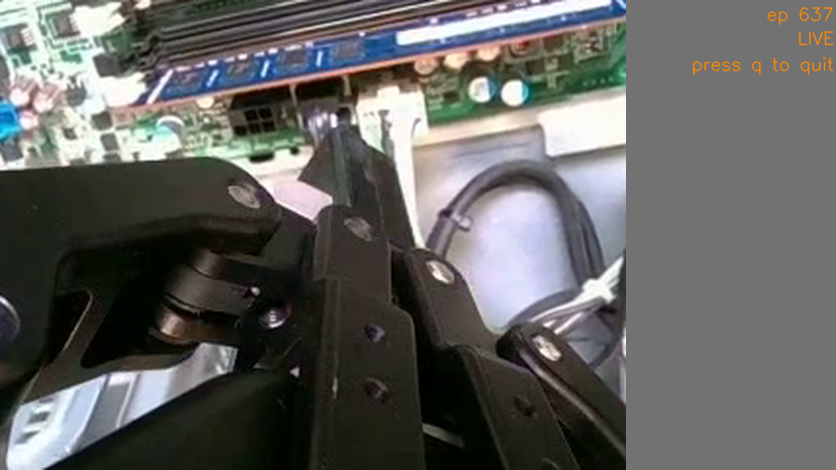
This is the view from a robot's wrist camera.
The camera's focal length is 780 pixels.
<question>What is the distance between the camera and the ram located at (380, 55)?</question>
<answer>19.4 cm</answer>
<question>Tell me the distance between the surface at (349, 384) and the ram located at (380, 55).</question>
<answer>12.8 cm</answer>
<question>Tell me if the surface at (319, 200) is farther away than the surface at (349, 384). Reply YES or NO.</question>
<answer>YES</answer>
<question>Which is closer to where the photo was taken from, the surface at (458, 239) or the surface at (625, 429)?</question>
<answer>the surface at (625, 429)</answer>
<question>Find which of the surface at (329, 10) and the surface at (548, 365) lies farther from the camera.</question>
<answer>the surface at (329, 10)</answer>
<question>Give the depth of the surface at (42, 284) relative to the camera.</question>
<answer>7.7 cm</answer>
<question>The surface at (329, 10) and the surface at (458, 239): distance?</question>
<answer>9.8 cm</answer>
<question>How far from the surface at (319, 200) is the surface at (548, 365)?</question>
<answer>4.8 cm</answer>
